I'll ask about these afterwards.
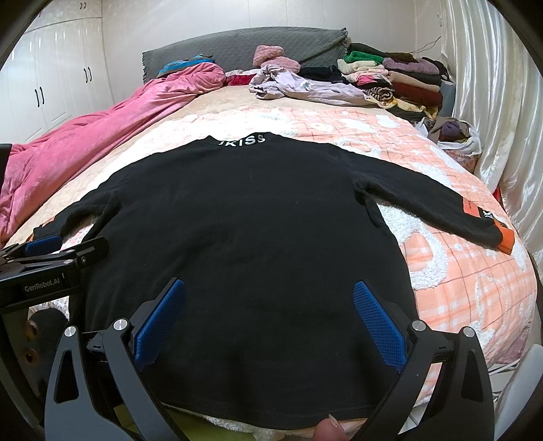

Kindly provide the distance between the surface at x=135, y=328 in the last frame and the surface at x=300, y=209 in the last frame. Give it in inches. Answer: The distance is about 8.4 inches.
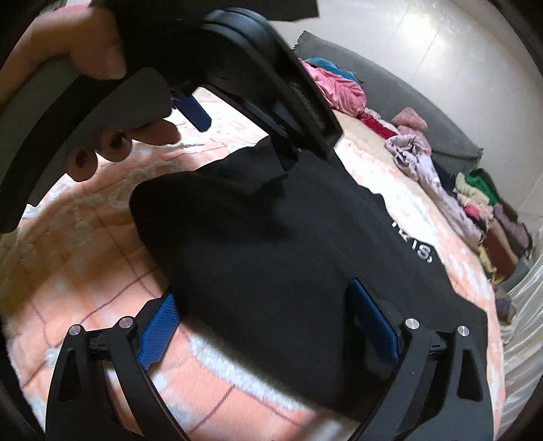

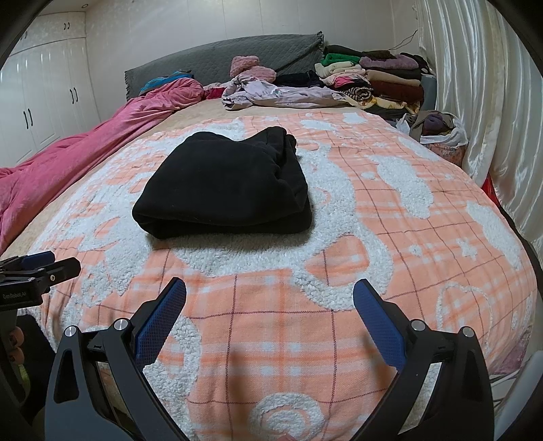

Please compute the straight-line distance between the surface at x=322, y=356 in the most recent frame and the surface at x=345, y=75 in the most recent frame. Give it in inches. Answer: Roughly 70.1 inches.
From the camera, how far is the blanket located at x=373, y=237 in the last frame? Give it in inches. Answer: Close to 7.7 inches.
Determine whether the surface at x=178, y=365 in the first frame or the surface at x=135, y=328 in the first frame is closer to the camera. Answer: That would be the surface at x=135, y=328 in the first frame.
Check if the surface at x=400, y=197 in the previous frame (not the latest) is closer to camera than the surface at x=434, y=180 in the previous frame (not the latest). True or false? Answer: True.
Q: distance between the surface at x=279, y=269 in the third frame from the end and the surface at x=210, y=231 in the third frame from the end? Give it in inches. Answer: That's roughly 3.6 inches.
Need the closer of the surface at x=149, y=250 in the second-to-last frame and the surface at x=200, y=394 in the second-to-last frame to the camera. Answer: Closer: the surface at x=200, y=394 in the second-to-last frame
